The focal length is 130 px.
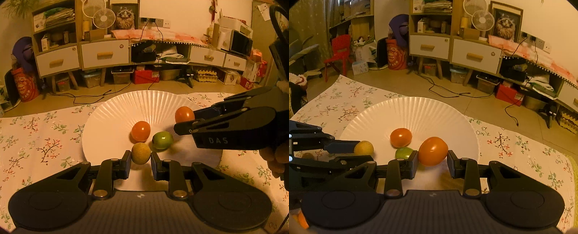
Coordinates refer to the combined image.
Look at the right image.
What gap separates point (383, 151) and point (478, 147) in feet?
0.483

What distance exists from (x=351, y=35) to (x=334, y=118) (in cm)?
163.0

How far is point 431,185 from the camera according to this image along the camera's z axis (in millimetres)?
154

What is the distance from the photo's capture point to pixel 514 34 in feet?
2.564

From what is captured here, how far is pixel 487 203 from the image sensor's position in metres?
0.046

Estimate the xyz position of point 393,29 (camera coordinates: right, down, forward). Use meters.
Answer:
(-0.368, -0.881, 1.000)

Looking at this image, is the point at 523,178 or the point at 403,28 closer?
the point at 523,178

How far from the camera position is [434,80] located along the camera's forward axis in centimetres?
114.5

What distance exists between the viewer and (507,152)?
0.209 m

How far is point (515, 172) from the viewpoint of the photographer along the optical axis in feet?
0.215

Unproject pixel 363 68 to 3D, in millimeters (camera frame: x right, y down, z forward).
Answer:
(-759, -593, 1262)

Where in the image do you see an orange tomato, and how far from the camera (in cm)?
[433, 150], 13.7 cm

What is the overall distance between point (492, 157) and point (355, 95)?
37.5 cm

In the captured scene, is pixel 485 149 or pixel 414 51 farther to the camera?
pixel 414 51

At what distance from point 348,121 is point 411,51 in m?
1.016

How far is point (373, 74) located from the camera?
1238mm

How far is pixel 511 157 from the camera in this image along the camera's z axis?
20.0cm

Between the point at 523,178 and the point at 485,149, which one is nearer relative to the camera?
the point at 523,178
